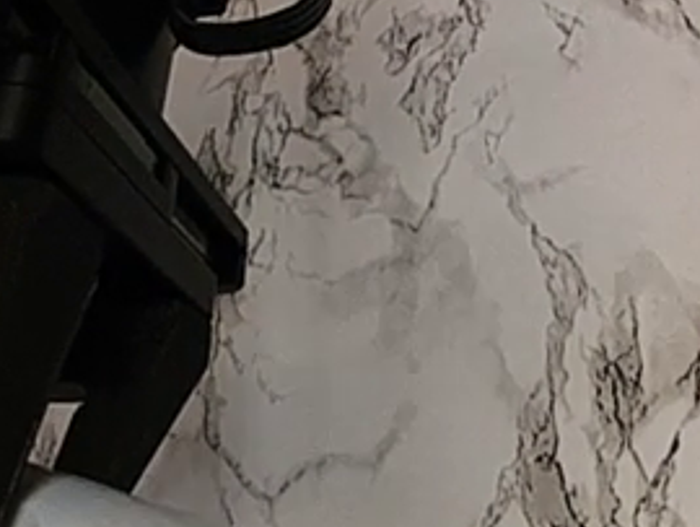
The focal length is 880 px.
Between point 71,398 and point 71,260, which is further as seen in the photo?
point 71,398

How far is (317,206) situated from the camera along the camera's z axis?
313mm

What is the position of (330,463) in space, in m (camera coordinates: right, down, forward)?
(-0.006, 0.061, 0.265)

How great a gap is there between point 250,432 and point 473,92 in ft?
0.464

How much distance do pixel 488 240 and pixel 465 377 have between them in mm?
46

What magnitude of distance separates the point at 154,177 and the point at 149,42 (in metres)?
0.030

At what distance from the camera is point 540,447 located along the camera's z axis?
0.239 metres

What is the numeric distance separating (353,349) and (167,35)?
0.464ft

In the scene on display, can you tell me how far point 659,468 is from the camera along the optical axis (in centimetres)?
22.2

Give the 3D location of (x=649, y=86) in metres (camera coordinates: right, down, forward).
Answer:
(0.099, -0.060, 0.278)

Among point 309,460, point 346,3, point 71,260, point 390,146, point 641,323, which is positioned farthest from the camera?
point 346,3

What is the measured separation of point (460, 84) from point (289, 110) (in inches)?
2.78

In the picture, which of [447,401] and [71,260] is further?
[447,401]

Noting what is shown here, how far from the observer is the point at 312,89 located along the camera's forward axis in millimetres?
342

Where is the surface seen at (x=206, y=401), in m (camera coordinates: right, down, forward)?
(-0.050, 0.047, 0.295)

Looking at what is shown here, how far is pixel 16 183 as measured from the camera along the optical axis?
0.360ft

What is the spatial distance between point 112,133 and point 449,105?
0.197 metres

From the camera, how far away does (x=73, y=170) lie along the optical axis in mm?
116

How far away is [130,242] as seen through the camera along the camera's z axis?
132mm

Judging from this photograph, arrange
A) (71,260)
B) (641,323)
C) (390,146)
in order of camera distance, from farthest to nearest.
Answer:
1. (390,146)
2. (641,323)
3. (71,260)

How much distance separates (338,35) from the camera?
350mm

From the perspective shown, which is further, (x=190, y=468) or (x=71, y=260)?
(x=190, y=468)

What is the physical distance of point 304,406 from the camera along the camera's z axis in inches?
10.95
